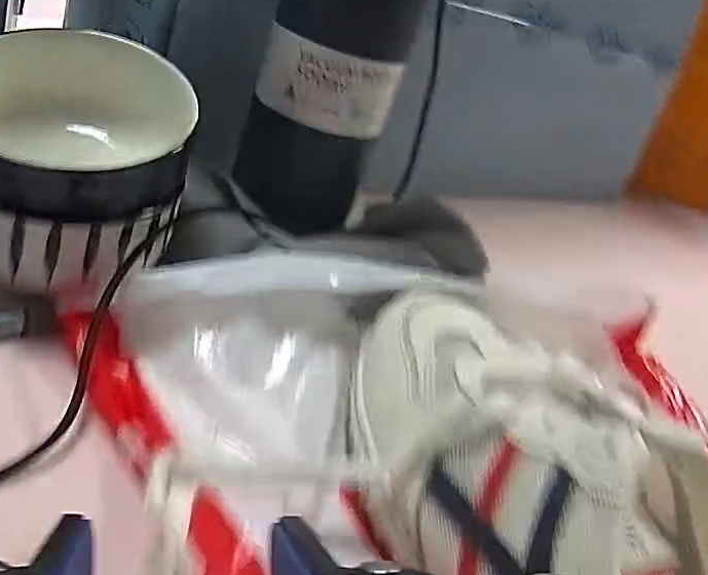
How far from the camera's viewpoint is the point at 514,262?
0.507 meters

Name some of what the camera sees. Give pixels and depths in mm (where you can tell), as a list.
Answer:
- white shoe [513,442]: 244 mm
- striped bowl [66,163]
- black cable [32,455]
- dark flask [338,31]: 334 mm
- grey cloth [419,227]: 379 mm
- blurred white lace [162,565]

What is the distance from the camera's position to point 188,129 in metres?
0.307

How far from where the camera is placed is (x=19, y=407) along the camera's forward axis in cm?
25.7

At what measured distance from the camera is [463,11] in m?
0.461

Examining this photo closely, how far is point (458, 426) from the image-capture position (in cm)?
25.9

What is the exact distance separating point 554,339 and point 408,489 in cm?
18.4

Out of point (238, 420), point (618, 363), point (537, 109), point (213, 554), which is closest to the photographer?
point (213, 554)

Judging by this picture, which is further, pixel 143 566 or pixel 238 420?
pixel 238 420

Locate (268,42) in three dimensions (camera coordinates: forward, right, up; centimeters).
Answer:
(35.6, -3.7, 11.8)

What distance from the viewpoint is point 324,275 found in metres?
0.328

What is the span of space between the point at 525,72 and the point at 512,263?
0.137m

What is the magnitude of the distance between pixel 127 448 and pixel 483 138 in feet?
1.220

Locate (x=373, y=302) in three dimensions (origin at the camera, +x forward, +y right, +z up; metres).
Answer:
(0.347, 0.009, -0.007)

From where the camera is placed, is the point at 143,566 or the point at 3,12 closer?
the point at 143,566

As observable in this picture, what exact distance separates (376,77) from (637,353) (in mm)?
217

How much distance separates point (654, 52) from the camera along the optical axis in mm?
595

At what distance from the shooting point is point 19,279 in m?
0.288
